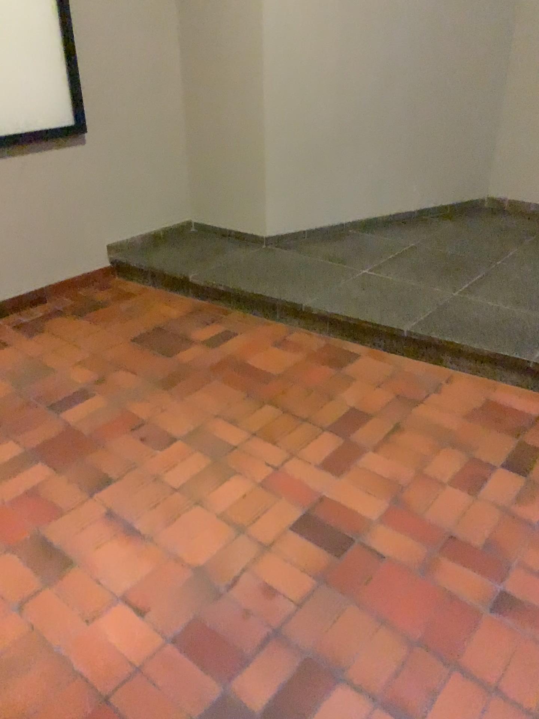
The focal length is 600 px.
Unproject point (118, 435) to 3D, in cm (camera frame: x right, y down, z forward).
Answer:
(-59, 33, 234)

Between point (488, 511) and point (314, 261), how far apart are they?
6.51 ft

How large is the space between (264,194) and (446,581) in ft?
8.70

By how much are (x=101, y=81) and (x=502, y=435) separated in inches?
109

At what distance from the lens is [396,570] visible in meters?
1.75

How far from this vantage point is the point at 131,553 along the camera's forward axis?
1.81m

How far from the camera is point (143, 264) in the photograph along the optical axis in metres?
3.69

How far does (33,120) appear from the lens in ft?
10.1

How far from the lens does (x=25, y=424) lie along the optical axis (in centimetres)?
240

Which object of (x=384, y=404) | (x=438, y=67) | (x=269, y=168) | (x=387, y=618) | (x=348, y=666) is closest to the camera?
(x=348, y=666)

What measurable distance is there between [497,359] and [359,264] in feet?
3.75

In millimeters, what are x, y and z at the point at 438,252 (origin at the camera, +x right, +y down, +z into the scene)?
(1039, -605, 3652)

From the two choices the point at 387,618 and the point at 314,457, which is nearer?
the point at 387,618

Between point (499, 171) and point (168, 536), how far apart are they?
148 inches

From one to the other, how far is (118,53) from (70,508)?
8.44 feet

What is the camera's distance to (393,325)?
2838 millimetres

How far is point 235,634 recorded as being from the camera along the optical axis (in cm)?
157

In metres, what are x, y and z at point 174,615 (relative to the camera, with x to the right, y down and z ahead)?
(-0.26, 0.72, 1.62)

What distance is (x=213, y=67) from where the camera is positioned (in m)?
3.56

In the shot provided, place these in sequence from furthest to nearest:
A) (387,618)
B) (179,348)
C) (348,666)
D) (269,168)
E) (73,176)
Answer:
(269,168)
(73,176)
(179,348)
(387,618)
(348,666)

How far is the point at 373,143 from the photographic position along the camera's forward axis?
390 cm

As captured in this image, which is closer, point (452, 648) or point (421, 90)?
point (452, 648)

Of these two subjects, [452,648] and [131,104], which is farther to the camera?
[131,104]
